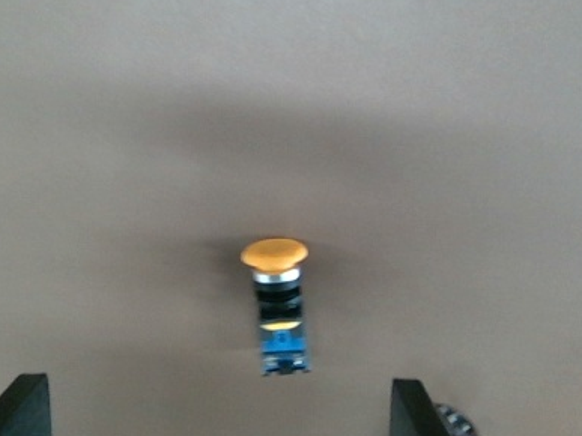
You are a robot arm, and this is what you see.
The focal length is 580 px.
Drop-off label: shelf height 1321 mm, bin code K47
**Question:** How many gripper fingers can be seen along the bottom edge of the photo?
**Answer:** Two gripper fingers can be seen.

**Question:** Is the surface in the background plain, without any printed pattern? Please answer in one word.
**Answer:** Yes

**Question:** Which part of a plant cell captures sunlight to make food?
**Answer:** The chloroplast

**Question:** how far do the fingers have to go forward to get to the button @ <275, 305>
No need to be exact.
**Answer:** 18 centimeters

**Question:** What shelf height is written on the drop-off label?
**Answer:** The shelf height on the label is 1321 mm.

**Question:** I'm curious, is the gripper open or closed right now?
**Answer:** The gripper is open.

